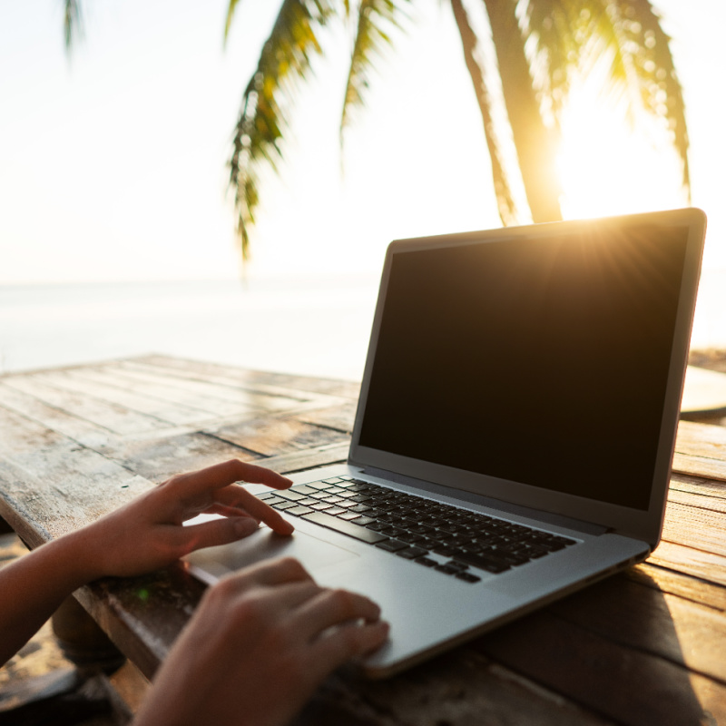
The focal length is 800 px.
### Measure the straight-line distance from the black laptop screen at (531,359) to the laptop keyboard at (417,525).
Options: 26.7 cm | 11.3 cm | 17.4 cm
17.4 cm

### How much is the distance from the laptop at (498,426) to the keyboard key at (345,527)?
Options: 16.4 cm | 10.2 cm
16.4 cm

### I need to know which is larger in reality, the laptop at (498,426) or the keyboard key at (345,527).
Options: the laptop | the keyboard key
the laptop

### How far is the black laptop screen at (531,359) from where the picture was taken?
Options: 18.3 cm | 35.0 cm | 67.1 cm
67.1 cm

